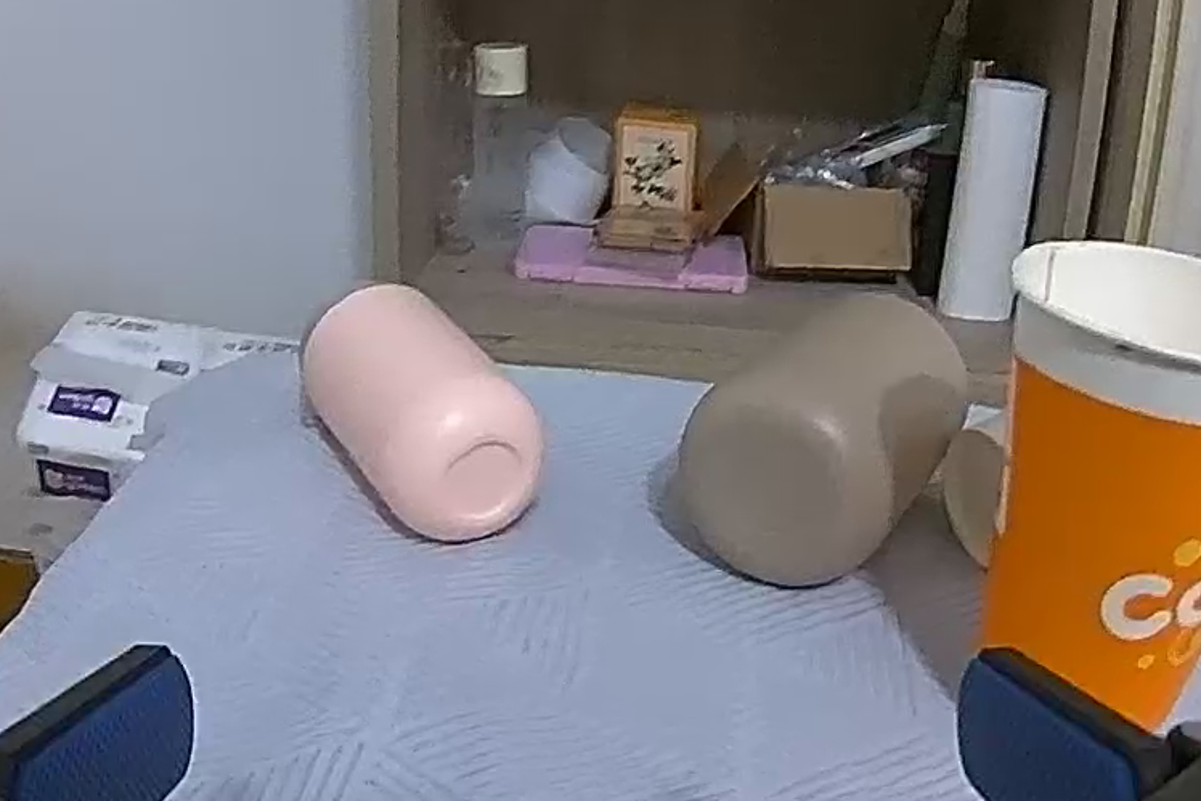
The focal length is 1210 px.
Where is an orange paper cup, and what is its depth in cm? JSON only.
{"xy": [1144, 480], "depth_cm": 25.7}
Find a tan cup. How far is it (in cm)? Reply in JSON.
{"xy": [814, 456], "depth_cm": 36.3}
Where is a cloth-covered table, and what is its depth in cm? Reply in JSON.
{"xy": [549, 737], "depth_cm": 32.1}
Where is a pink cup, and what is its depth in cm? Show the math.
Position in the image: (421, 432)
Edges: (356, 480), (484, 352)
Size in the image = √((484 − 356)² + (480 − 352)²) = 181 px
Physical size ≈ 6.2 cm
Distance = focal length × physical size / size in the image = 1210 × 6.2 / 181 = 41.4 cm
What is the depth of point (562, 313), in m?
0.851
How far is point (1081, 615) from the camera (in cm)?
28.0
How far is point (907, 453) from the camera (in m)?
0.384
